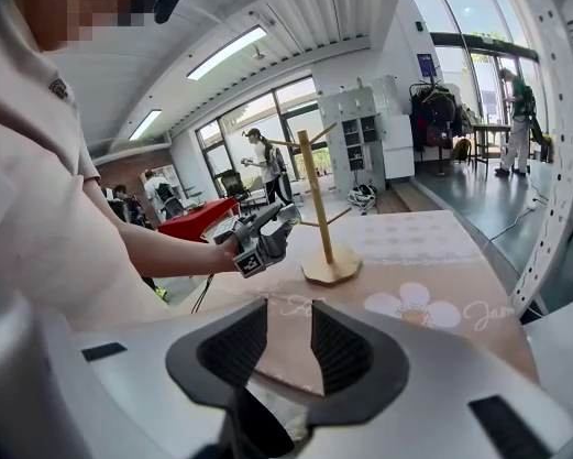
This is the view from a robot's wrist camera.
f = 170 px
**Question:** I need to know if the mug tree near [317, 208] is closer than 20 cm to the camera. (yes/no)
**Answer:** No

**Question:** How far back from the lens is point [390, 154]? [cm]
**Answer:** 230.5 cm

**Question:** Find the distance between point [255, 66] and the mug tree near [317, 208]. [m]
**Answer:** 3.849 m

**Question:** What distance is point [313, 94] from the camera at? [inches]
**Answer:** 116.9 in

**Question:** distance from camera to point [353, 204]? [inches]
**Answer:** 105.4 in

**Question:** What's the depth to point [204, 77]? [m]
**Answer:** 2.246 m

